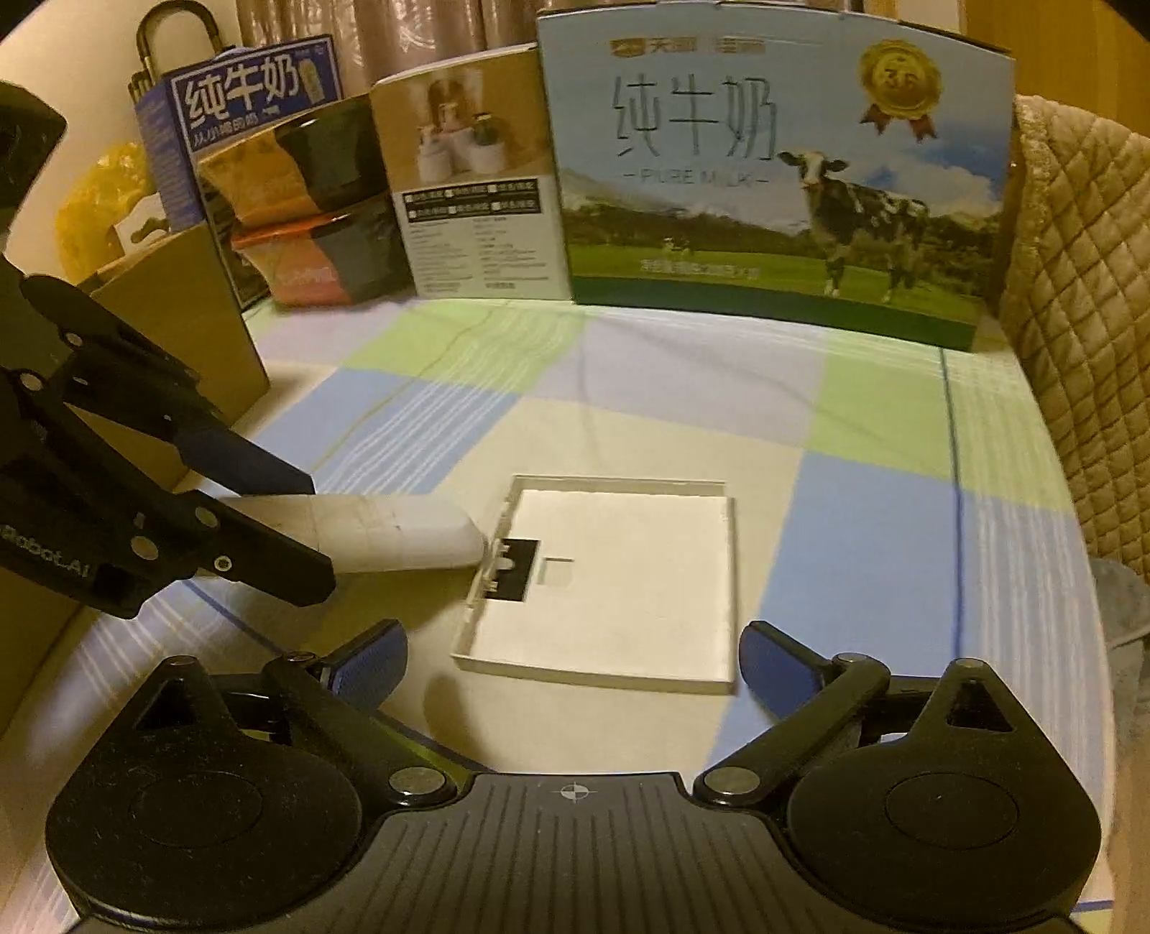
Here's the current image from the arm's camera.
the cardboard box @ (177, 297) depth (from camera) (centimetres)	23.8
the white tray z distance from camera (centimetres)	18.2
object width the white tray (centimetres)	9.2
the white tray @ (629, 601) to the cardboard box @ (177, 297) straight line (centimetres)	30.1
